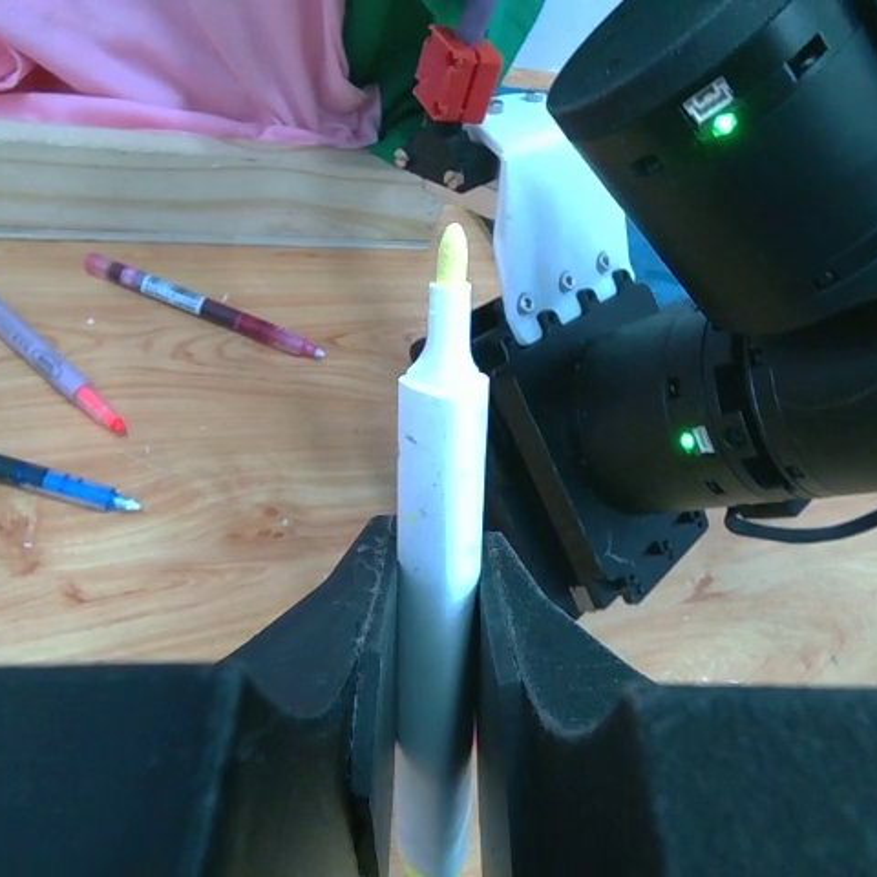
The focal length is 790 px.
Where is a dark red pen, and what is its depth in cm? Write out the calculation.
Pixel: (116, 273)
Endpoints: (86, 260), (323, 355)
Size in the image = √((323 - 86)² + (355 - 260)²) = 255 px
Physical size ≈ 12.0 cm
Depth = focal length × physical size / size in the image = 790 × 12.0 / 255 = 37.2 cm
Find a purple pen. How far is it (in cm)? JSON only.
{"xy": [63, 375], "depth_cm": 31.9}
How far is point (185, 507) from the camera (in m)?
0.306
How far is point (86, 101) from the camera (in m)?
0.397
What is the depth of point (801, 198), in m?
0.130
